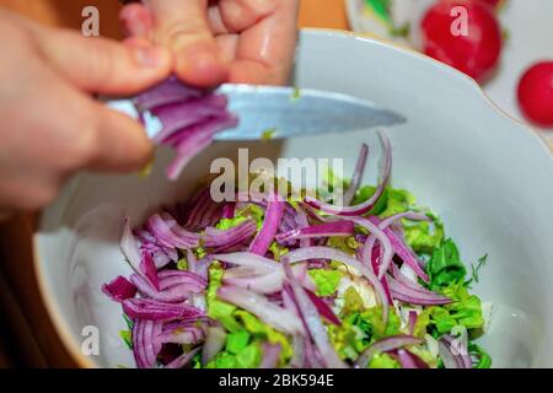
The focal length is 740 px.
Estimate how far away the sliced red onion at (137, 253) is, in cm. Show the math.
Endpoints: (123, 225), (157, 288)
Physical size ≈ 3.5 cm
Size in the image = √((157 - 123)² + (288 - 225)²) = 72 px
Distance = focal length × physical size / size in the image = 740 × 3.5 / 72 = 36.0 cm
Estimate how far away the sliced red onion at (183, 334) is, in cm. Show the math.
Endpoints: (158, 338), (204, 333)
Physical size ≈ 2.1 cm
Size in the image = √((204 - 158)² + (338 - 333)²) = 46 px
Distance = focal length × physical size / size in the image = 740 × 2.1 / 46 = 33.8 cm
